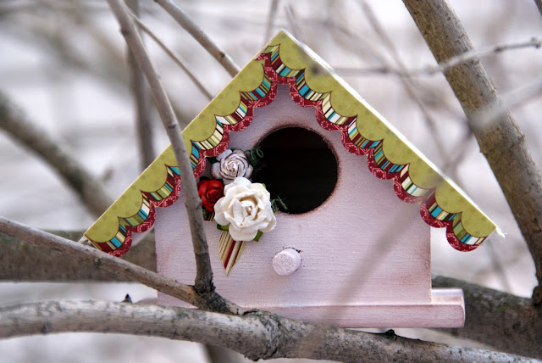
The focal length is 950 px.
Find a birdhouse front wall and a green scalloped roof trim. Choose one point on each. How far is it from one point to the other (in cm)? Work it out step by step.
Birdhouse front wall: pixel (323, 236), depth ≈ 40.3 cm
Green scalloped roof trim: pixel (340, 103), depth ≈ 38.2 cm
Offset in the image plane ≈ 5.5 cm
Depth offset = 40.3 − 38.2 = 2.1 cm
Distance = √(offset in the image plane² + depth offset²) = √(5.5² + 2.1²) = 5.9 cm
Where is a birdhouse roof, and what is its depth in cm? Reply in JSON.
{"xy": [329, 116], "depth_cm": 38.6}
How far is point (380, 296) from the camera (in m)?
0.400
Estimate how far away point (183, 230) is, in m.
0.410
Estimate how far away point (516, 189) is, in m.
0.408
